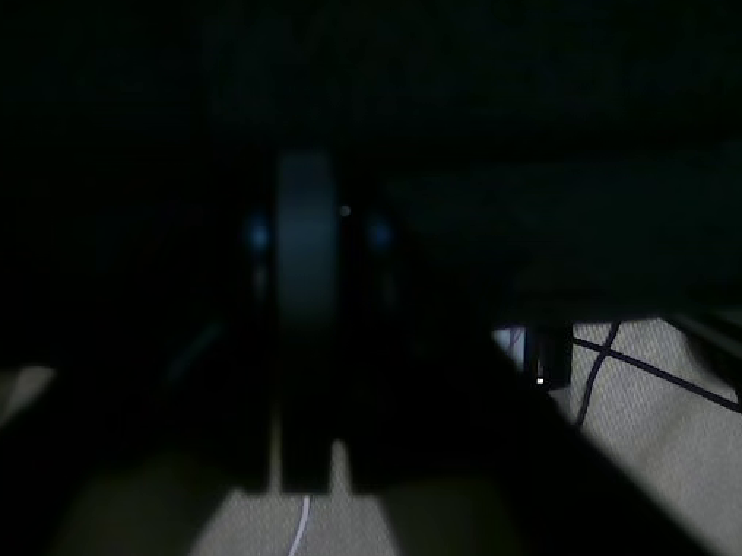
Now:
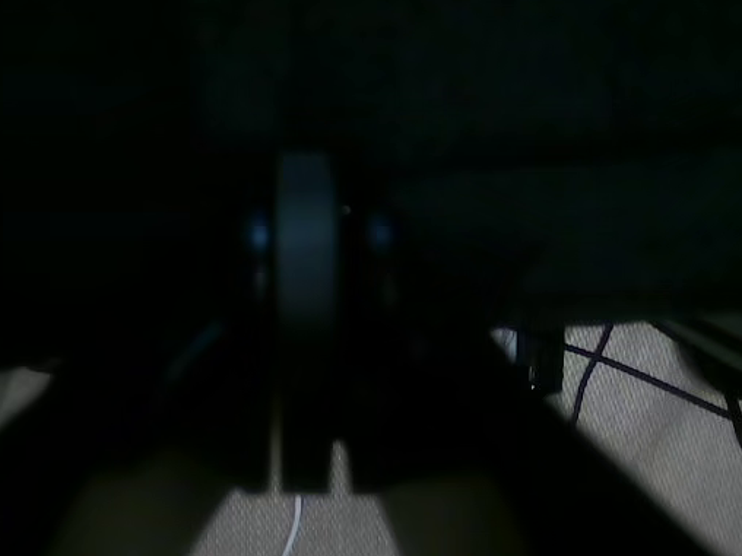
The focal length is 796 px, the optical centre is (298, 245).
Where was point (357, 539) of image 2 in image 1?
[364, 533]
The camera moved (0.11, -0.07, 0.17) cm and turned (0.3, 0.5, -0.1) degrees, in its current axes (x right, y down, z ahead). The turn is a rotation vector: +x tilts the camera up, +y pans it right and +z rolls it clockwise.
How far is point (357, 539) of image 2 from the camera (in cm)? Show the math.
In image 1: (364, 533)
Lens distortion: small
Without the rotation = (364, 533) rotated by (-0.3, -0.5, 0.1) degrees = (357, 538)
Disparity in y = 538 - 539 = -1 px, too small to triangulate
Estimated depth ~ 88.3 cm
